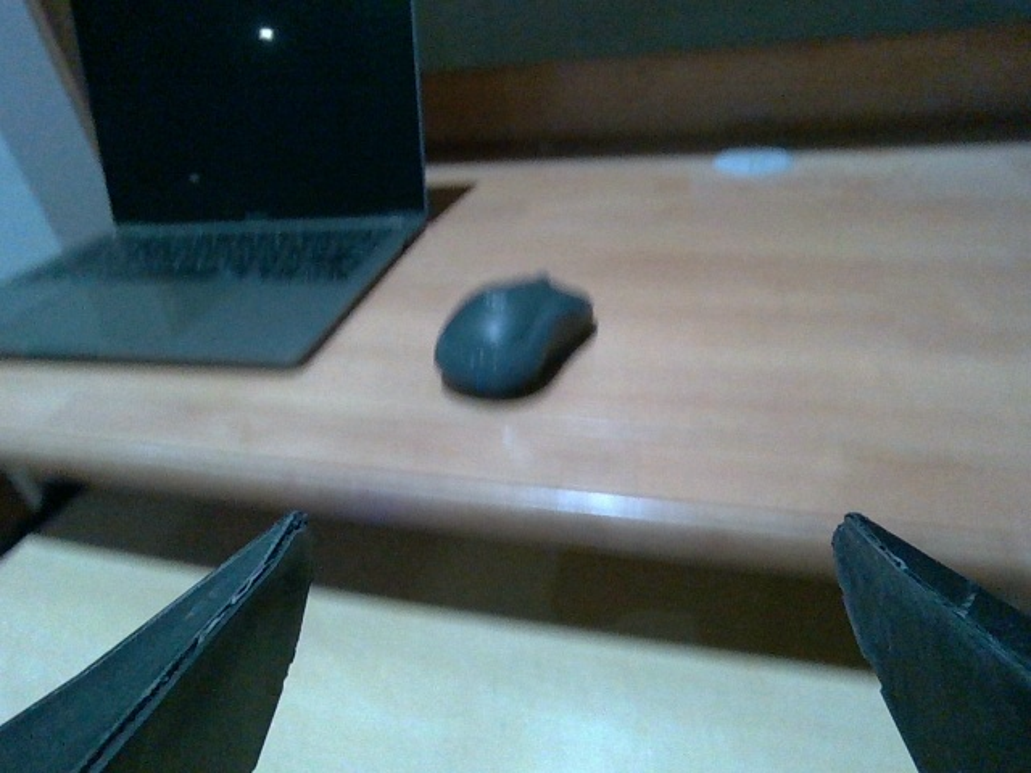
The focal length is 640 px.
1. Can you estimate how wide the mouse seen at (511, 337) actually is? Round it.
Around 8 cm across.
